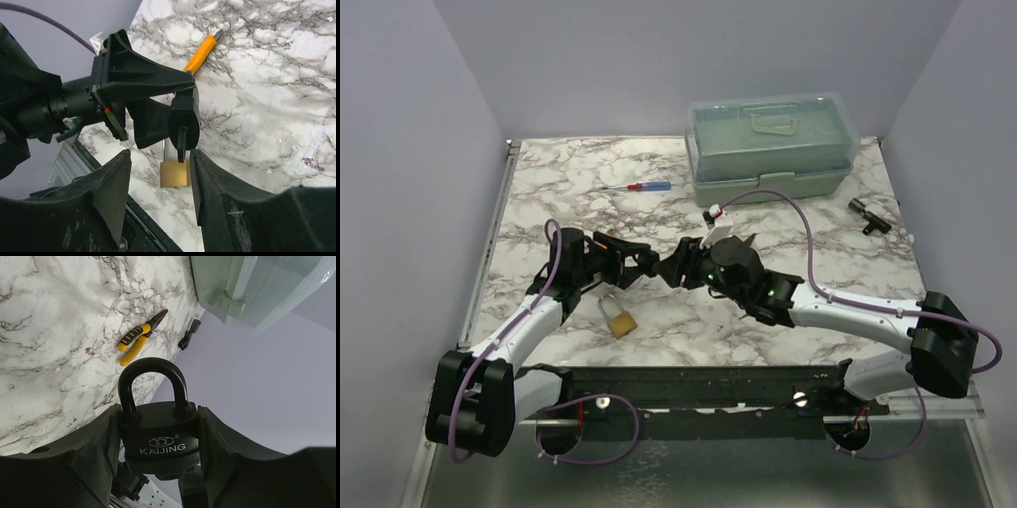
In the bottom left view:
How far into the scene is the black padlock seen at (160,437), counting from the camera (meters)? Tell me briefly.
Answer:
0.132 m, roughly.
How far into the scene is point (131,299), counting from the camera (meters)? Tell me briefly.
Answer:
0.292 m, roughly.
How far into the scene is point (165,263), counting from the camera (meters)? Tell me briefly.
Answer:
0.321 m, roughly.
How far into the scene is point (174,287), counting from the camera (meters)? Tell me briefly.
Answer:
0.405 m, roughly.
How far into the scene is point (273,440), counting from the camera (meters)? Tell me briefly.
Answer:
0.798 m, roughly.
